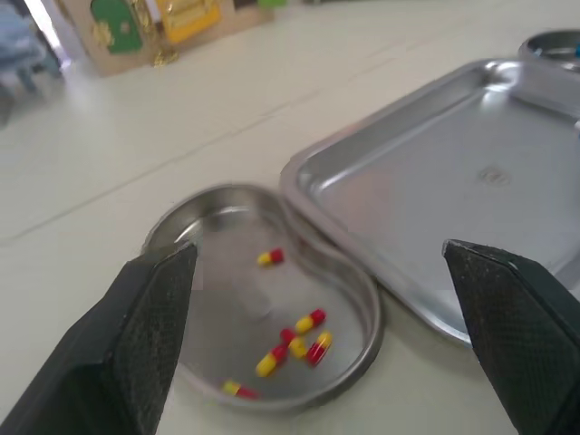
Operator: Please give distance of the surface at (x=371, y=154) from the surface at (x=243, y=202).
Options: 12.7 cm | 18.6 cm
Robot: 12.7 cm
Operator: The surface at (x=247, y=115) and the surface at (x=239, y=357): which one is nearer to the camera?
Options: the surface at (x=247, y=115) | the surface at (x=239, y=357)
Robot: the surface at (x=239, y=357)
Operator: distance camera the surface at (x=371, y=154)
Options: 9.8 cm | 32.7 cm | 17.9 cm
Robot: 32.7 cm
